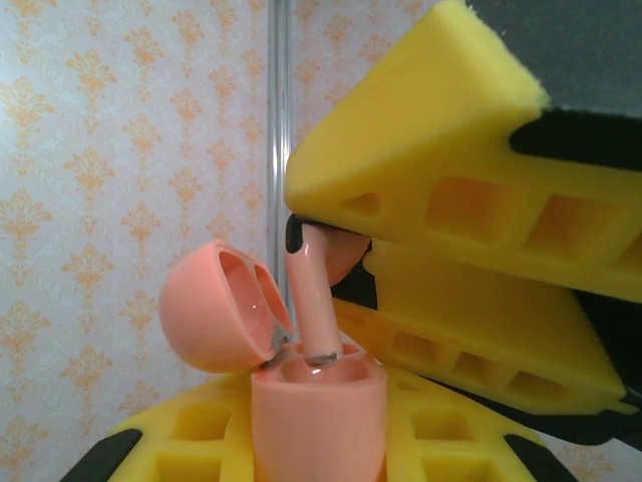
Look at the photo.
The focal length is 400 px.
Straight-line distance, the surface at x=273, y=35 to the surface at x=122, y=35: 12.5in.
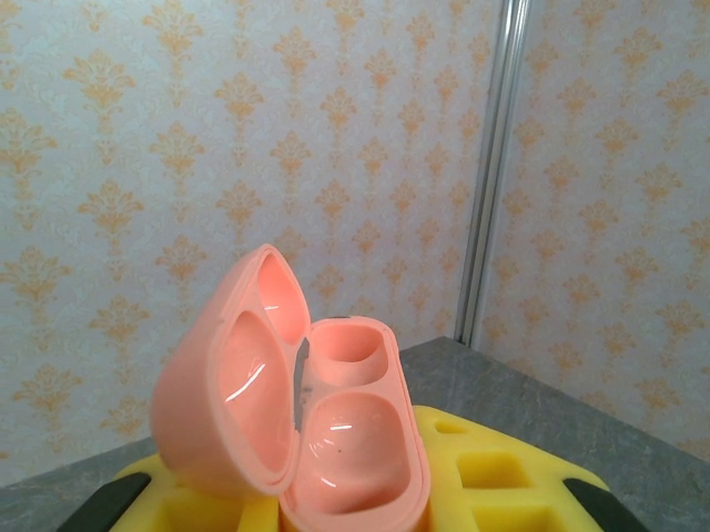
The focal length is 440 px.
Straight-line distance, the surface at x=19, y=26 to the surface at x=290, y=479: 18.6in.
